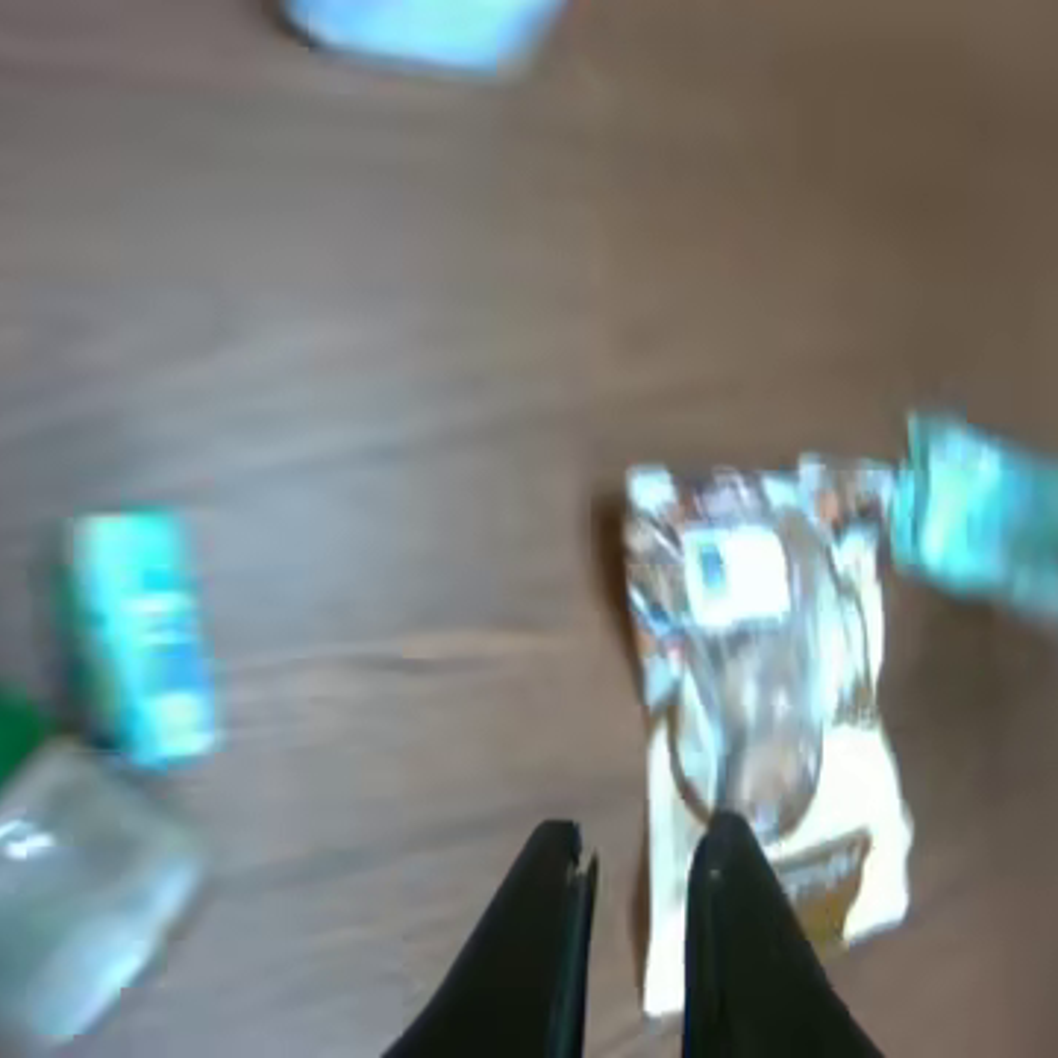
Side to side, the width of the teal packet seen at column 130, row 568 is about three centimetres.
